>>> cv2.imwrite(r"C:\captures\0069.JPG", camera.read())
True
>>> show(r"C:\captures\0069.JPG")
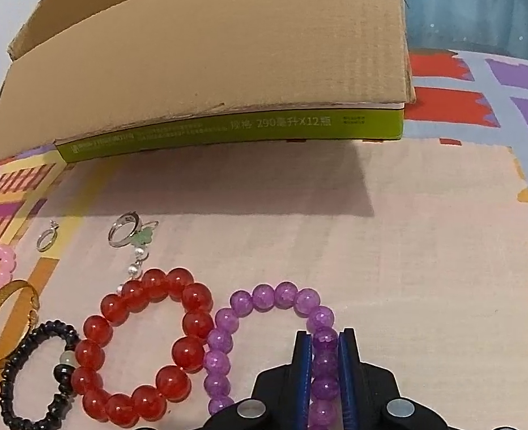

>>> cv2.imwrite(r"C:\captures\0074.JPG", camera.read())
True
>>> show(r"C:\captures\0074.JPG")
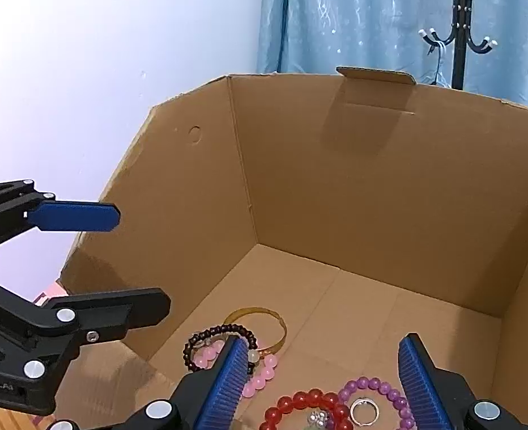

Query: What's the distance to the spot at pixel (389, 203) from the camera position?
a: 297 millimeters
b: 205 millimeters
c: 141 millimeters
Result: a
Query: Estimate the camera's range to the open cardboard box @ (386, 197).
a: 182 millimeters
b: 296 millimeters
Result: b
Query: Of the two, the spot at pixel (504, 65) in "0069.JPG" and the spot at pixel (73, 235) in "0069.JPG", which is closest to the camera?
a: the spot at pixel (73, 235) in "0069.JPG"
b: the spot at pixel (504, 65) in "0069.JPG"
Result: a
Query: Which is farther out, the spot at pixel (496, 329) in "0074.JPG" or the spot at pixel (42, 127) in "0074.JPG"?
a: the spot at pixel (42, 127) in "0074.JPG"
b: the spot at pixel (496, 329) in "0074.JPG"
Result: a
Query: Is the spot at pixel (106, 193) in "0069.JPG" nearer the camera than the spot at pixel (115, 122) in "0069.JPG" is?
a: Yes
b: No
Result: b
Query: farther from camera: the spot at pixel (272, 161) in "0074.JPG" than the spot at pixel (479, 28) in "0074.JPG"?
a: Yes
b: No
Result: b
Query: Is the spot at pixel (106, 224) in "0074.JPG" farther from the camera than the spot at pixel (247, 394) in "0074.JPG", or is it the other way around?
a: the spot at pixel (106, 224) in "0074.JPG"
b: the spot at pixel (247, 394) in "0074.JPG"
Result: b
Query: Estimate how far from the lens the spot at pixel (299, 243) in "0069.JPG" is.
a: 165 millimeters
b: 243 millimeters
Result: a
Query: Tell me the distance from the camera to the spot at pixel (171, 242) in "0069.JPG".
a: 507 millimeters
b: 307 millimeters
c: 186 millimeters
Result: c
